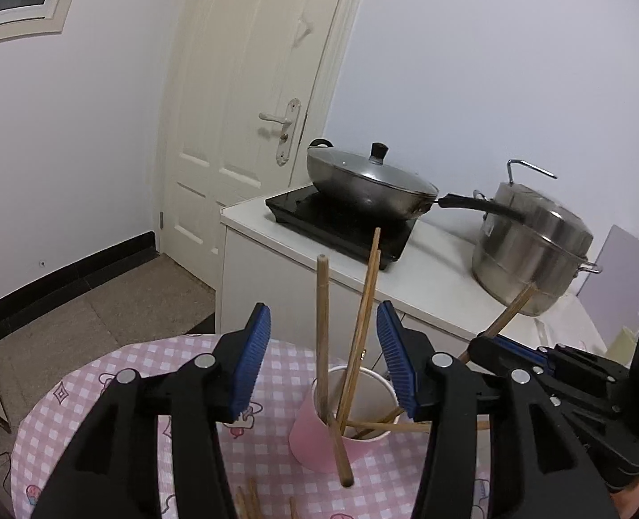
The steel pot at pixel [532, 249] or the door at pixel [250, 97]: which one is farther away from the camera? the door
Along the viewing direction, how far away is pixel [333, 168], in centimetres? about 50.8 centimetres
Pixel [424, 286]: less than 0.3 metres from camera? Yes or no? no
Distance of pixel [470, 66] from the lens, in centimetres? about 58.1 centimetres
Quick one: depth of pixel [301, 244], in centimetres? about 50.8 centimetres
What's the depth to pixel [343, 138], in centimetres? about 84.9 centimetres
